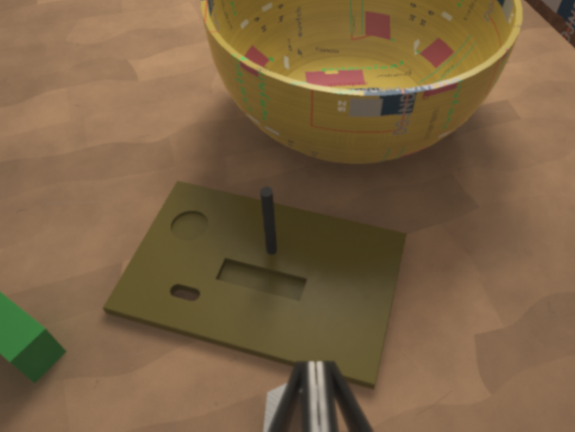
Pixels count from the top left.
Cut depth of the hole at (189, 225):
0.4 centimetres
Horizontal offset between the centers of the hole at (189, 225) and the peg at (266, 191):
6.6 centimetres
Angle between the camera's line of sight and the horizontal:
53 deg
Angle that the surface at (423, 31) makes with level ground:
57 deg
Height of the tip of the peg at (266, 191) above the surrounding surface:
6.6 centimetres
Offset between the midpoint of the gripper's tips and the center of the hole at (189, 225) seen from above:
20.3 centimetres
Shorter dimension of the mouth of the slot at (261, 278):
1.8 centimetres
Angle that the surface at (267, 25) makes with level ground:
63 deg
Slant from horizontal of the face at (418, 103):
89 deg
